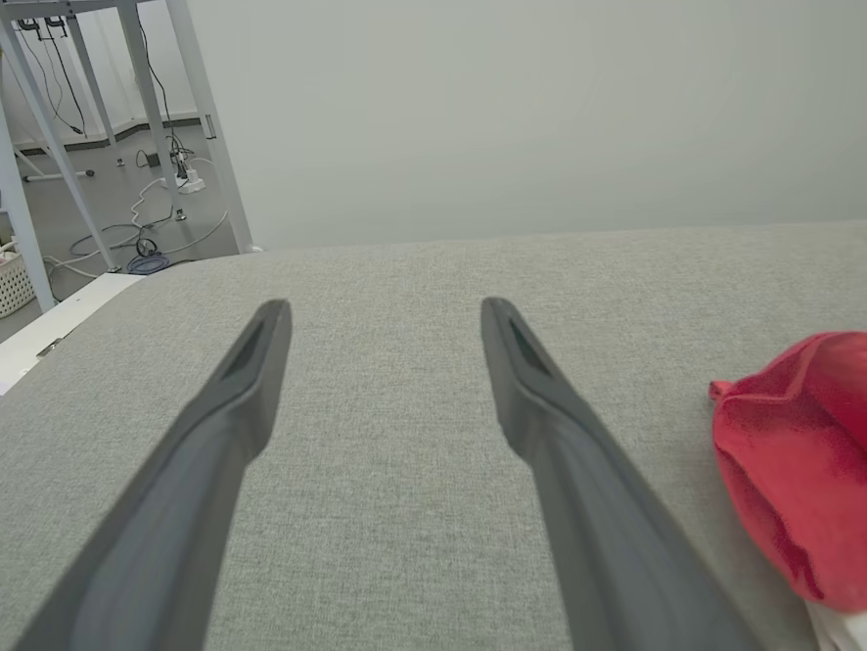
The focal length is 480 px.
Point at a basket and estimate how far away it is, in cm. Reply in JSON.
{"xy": [2, 292], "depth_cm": 122.2}
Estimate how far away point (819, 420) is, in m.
0.193
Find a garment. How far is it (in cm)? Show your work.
Location: (855, 427)
Opposite edges: (851, 333), (851, 611)
Span in the image = 611 - 333 = 278 px
Actual span ≈ 9.8 cm
Distance from the camera = focal length × actual span / span in the image = 480 × 9.8 / 278 = 16.9 cm
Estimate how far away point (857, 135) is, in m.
0.565
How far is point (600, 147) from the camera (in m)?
0.624
